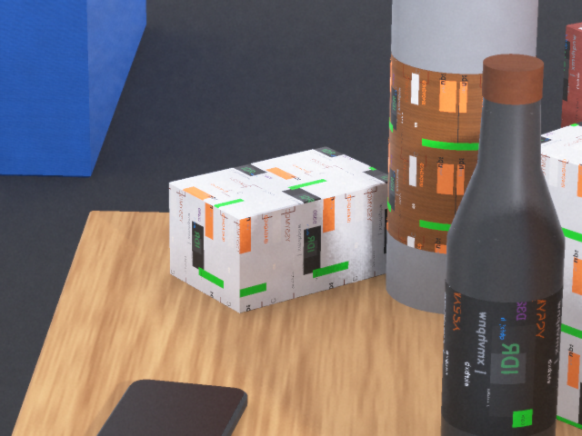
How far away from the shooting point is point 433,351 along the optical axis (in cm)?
143.4

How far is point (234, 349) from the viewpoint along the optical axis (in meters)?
1.435

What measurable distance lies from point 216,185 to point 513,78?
0.371m

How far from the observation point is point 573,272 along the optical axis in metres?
1.310

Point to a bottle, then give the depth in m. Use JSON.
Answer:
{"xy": [504, 271], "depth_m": 1.201}

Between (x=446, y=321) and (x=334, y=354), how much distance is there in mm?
202

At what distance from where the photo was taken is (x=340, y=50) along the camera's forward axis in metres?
4.610

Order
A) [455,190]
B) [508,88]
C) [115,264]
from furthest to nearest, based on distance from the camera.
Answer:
[115,264] > [455,190] > [508,88]

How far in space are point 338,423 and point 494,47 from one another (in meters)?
0.250

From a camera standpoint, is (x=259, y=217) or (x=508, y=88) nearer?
(x=508, y=88)

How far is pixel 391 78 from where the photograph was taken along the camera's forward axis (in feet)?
4.828

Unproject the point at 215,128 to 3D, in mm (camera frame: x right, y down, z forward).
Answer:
(-129, -154, 4169)

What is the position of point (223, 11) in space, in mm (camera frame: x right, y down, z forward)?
(-136, -415, 4857)

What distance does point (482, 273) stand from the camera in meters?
1.205

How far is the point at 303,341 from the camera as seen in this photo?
1.445 m

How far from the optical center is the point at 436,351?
143.4 centimetres

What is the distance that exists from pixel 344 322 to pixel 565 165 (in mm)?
231
